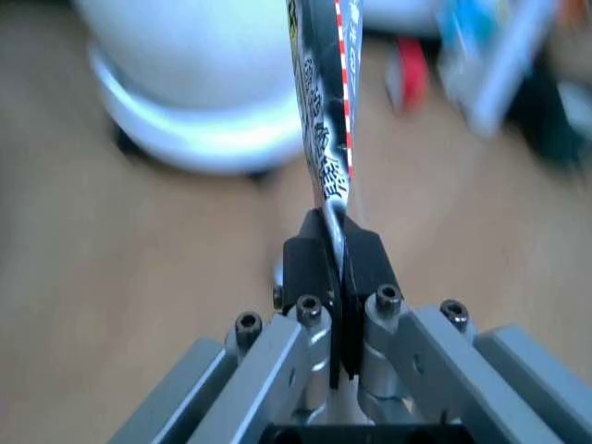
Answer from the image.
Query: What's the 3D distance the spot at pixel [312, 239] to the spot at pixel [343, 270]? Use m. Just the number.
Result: 0.019
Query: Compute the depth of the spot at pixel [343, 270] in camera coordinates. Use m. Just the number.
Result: 0.107
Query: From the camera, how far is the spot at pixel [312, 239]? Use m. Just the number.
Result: 0.122
